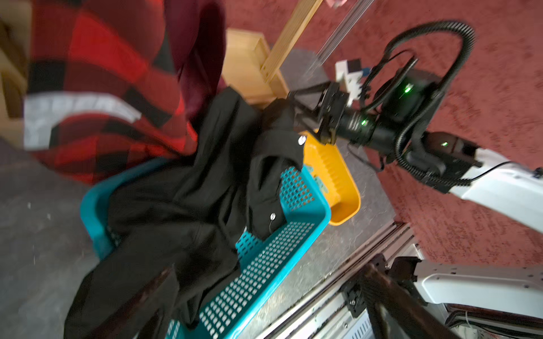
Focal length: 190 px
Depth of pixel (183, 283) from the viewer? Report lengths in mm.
approximately 210 millimetres

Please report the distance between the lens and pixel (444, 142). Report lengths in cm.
approximately 27.9 centimetres

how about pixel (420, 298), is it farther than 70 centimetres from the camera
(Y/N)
N

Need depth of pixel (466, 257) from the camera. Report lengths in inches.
approximately 23.1 inches

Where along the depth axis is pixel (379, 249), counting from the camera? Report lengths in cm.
approximately 59.2 centimetres

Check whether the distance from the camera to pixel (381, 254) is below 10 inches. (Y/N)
N

